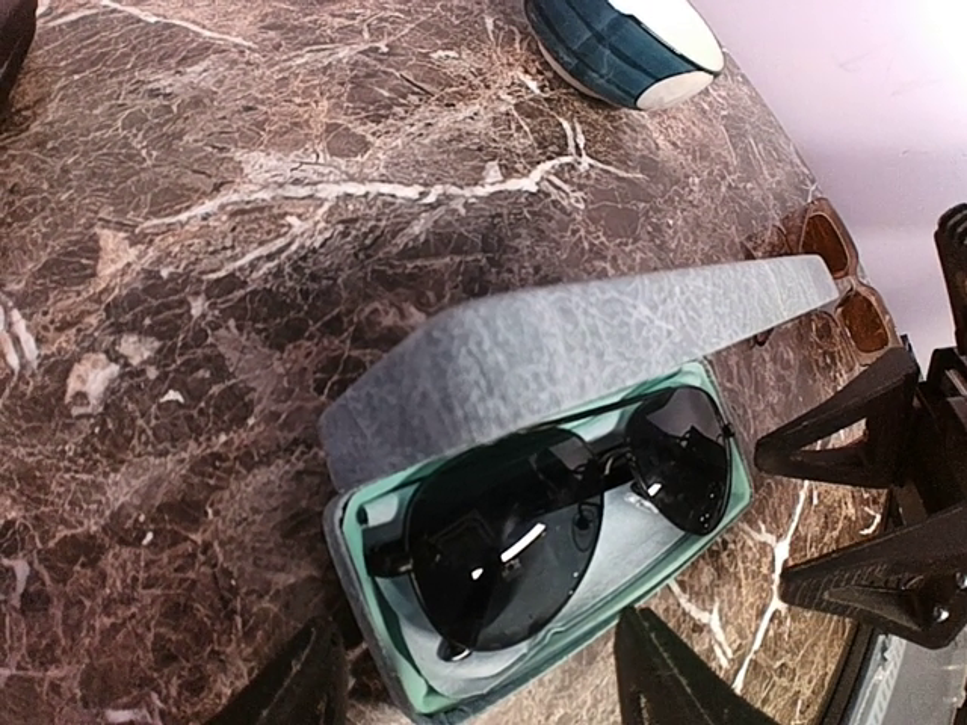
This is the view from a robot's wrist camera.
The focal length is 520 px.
Q: distance from camera to the case at (x=502, y=363) (centimeters)?
A: 6.0 centimeters.
Q: How much do I need to move up or down, in my own frame, to center the gripper on the case at (x=502, y=363) (centimeters)?
A: Up: 6.3 centimeters.
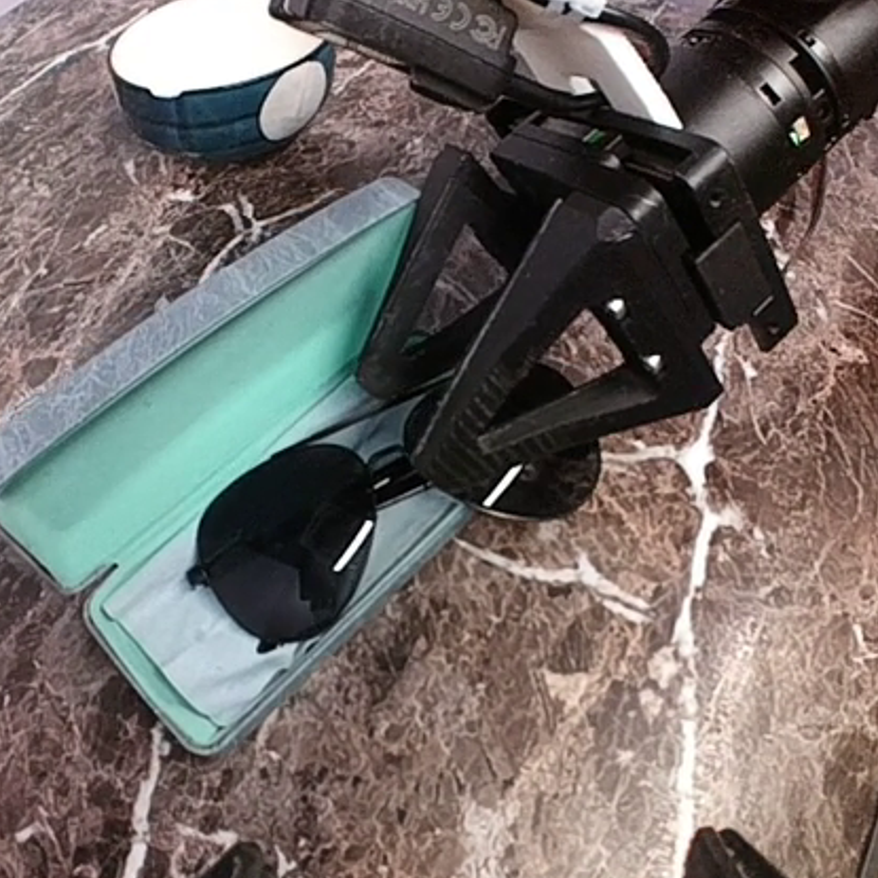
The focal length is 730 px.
Q: distance from camera to the case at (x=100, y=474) (centimeters)?
A: 19.2 centimeters.
Q: How much do I need to move up or down, in my own frame, to center the gripper on the case (centimeters)?
A: Up: 1.3 centimeters.
